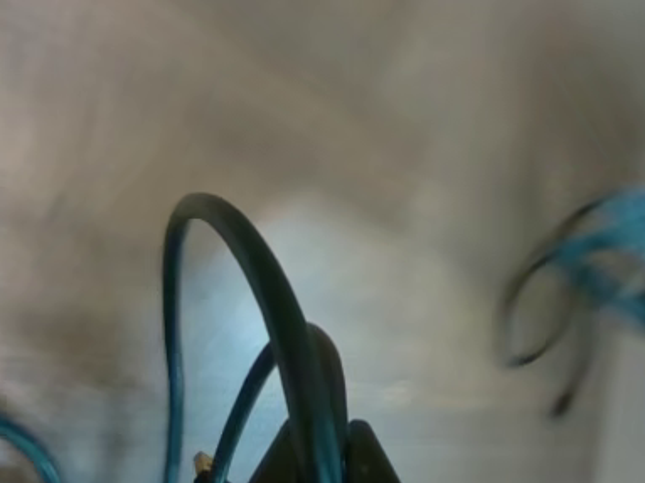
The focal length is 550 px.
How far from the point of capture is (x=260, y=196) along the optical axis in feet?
0.80

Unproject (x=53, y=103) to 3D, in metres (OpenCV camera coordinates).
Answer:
(-0.086, -0.044, 0.176)

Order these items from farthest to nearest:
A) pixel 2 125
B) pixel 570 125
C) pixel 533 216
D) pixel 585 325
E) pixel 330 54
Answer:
pixel 585 325 → pixel 570 125 → pixel 533 216 → pixel 330 54 → pixel 2 125

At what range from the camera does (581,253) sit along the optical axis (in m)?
0.32

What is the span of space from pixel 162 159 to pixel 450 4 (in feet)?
0.77

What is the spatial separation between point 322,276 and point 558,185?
0.34 meters

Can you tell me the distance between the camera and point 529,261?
483mm

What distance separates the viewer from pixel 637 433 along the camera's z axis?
721 millimetres

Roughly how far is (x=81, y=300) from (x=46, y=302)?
1.2 centimetres

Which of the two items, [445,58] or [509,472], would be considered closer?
[445,58]

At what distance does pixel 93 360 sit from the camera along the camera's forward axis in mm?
192

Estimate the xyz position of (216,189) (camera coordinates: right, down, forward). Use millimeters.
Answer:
(-43, -21, 226)

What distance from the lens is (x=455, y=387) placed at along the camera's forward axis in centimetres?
39.8

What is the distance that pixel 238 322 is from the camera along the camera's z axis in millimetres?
240

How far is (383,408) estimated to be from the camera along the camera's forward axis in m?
0.33

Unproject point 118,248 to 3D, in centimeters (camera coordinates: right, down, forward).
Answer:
(-7.3, 0.2, 19.6)

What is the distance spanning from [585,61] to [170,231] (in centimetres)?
50.3

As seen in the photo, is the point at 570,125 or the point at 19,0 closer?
the point at 19,0

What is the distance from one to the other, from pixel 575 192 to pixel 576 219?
31 millimetres

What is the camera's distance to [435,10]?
0.34 metres

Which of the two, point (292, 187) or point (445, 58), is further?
point (445, 58)

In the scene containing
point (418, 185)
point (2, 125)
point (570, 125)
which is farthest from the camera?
point (570, 125)

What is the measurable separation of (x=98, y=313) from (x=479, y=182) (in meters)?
0.29
